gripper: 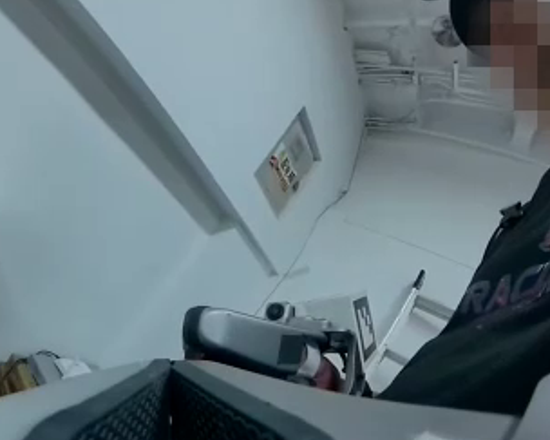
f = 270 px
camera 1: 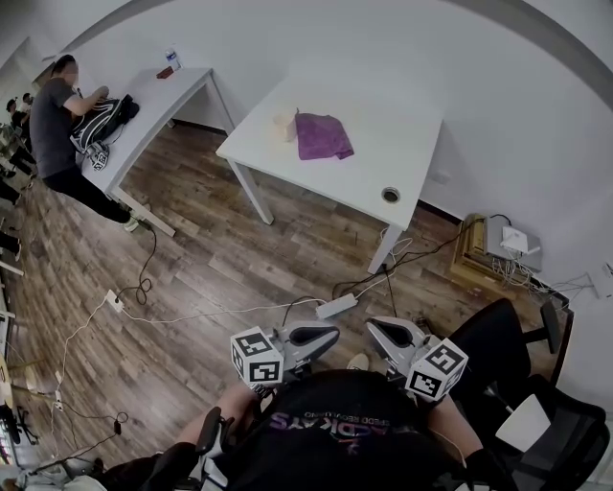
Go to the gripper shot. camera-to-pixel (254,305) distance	1.882 meters.
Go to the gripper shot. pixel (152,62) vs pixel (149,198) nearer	Pixel (152,62).
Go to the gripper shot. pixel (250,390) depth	0.085 meters.
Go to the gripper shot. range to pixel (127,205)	1.006 meters.
